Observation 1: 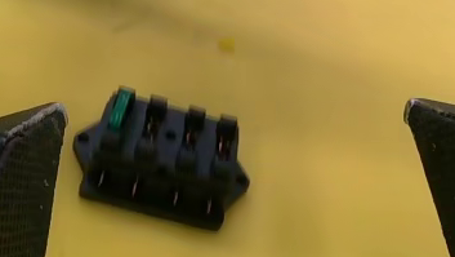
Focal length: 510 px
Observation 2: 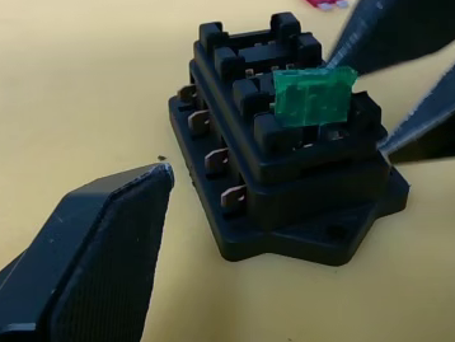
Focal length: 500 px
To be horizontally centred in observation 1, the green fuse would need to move right.
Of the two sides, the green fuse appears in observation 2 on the right.
